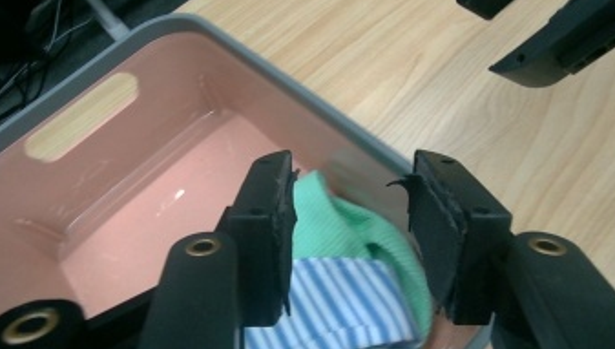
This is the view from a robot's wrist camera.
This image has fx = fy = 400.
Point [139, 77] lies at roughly 280 mm from the camera.
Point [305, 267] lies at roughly 222 mm from the camera.
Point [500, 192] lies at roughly 246 mm from the camera.
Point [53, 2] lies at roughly 1769 mm from the camera.
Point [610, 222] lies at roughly 221 mm from the camera.
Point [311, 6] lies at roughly 381 mm from the camera.
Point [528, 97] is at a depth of 277 mm.
